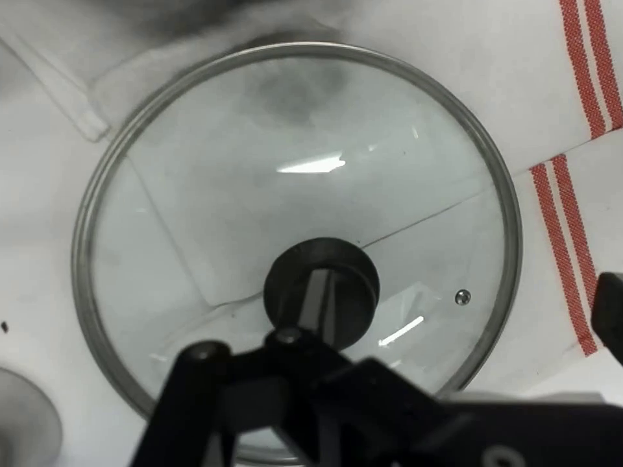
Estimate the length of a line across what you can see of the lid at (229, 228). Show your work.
True size ≈ 25.3 cm
Edges: (75, 240), (516, 206)
Apparent size = √((516 − 75)² + (240 − 206)²) = 442 px
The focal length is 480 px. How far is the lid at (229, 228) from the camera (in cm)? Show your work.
Distance = focal length × true size / apparent size = 480 × 25.3 / 442 = 27.5 cm
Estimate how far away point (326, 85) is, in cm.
26.1
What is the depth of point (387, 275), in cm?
29.2
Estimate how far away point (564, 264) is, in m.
0.32
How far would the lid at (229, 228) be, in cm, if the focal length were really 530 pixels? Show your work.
Distance = focal length × true size / apparent size = 530 × 25.3 / 442 = 30.3 cm
